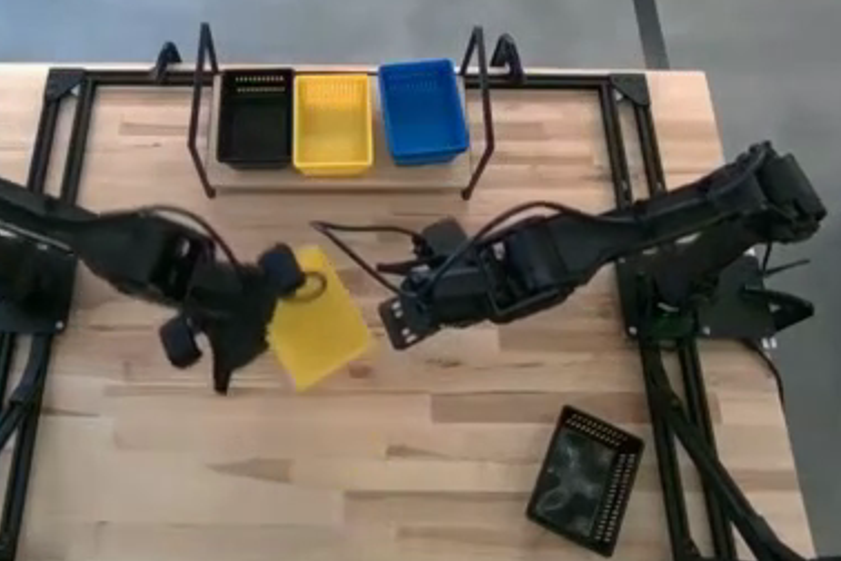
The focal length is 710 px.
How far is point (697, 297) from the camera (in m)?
0.90
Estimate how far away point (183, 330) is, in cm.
82.9
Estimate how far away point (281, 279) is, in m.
0.80
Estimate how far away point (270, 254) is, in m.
0.82
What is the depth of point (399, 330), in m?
0.76
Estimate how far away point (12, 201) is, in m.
0.66
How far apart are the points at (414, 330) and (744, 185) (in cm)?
34.3
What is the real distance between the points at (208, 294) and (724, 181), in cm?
49.1
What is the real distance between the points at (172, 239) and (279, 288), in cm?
15.9
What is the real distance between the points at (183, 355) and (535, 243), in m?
0.42
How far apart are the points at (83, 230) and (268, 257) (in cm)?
22.4
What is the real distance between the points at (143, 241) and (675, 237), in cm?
49.3
